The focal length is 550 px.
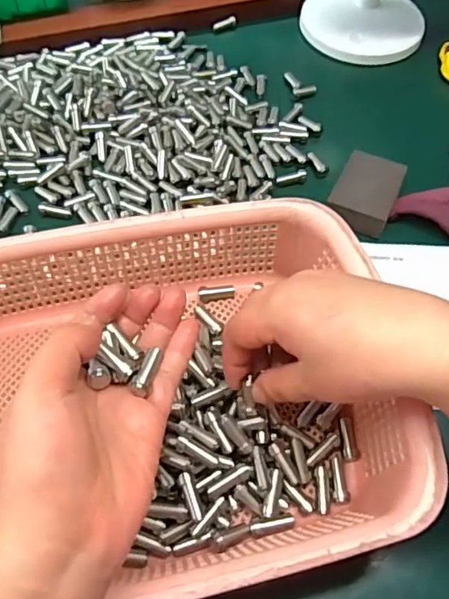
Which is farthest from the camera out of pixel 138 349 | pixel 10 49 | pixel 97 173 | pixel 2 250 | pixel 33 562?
pixel 10 49

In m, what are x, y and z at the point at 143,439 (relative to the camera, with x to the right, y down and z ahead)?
(-0.038, 0.065, 0.257)

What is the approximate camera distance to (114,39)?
22.05 inches

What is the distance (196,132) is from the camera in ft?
1.606

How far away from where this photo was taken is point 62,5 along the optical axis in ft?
1.840

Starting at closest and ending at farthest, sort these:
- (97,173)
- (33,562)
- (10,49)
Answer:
(33,562), (97,173), (10,49)

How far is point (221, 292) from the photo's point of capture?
0.402 m

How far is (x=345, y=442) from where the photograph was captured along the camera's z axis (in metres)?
0.358

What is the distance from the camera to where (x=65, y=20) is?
0.560 meters

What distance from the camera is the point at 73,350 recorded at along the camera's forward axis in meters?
0.240

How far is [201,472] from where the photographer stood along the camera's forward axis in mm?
335

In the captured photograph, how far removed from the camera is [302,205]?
363 millimetres

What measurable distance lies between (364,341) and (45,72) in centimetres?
43.4

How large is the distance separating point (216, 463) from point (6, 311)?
0.183m

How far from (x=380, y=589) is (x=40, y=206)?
36.6 centimetres

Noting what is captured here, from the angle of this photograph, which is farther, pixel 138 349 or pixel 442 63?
pixel 442 63

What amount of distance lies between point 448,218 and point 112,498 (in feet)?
1.180

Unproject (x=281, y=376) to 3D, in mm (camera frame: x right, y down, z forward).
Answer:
(31, 42, 302)

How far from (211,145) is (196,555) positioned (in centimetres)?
33.2

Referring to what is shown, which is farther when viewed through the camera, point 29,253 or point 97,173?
point 97,173

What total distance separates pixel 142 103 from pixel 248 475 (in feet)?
1.141

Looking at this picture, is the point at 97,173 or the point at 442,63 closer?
the point at 97,173

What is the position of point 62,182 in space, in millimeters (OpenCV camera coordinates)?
(-140, -102, 466)
